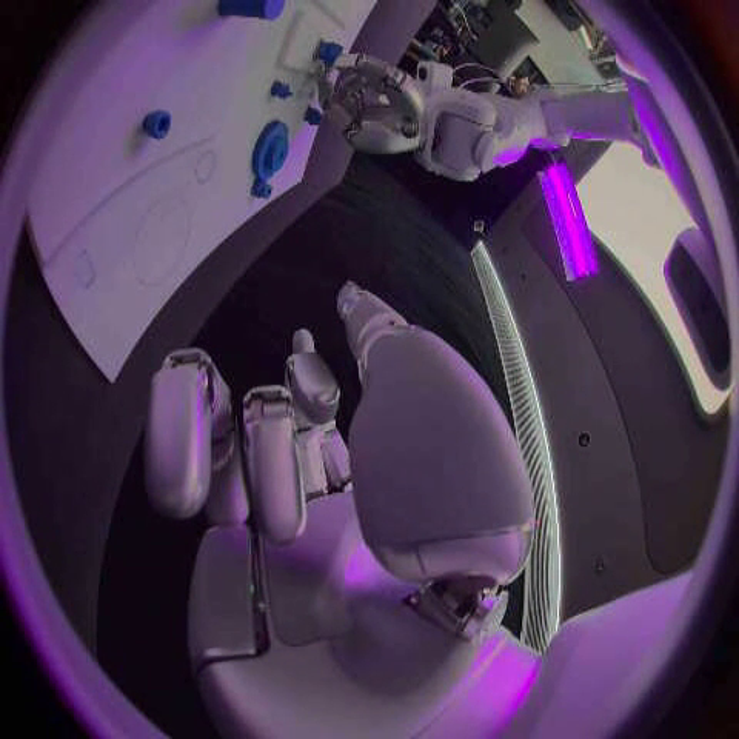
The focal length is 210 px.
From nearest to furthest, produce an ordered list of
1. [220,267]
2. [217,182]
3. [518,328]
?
[217,182] → [220,267] → [518,328]

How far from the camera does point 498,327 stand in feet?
5.45

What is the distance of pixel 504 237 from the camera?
199.1 centimetres

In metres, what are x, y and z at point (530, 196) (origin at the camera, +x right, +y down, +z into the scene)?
(1.938, -1.616, 1.631)

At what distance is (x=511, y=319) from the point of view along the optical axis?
159.9 cm

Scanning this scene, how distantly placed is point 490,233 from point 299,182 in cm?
289.8

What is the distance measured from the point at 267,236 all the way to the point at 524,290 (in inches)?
85.35

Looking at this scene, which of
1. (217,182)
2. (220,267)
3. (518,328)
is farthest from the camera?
(518,328)

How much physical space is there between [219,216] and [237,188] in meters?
0.03

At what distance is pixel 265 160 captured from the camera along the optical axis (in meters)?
0.18

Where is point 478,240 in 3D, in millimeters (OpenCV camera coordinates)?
(1581, -1427, 2420)

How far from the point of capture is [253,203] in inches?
8.88

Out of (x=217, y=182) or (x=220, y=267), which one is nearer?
(x=217, y=182)

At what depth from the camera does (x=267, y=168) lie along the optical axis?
0.618 feet

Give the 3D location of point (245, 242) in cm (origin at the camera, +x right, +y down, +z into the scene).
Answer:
(-18.5, -16.1, 27.6)

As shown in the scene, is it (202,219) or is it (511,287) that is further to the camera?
(511,287)

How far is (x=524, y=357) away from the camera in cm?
139.7

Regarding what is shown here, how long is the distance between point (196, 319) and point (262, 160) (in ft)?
0.60

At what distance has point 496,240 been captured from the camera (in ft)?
6.94

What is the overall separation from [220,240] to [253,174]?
2.94 inches

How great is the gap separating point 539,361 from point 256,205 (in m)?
1.88

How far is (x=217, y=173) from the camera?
0.439 ft

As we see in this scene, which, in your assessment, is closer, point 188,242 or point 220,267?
point 188,242
